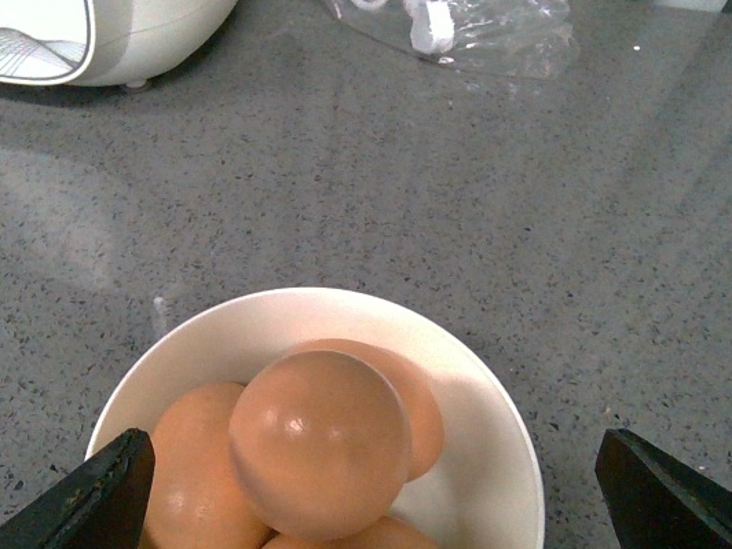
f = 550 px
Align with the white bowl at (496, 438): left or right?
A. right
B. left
A
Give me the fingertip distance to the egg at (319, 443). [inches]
0.5 in
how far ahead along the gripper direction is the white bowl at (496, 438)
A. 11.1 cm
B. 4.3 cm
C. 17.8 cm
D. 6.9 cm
B
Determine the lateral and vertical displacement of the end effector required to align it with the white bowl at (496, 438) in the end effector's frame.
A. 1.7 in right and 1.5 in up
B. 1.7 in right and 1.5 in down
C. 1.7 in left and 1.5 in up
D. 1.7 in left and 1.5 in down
B
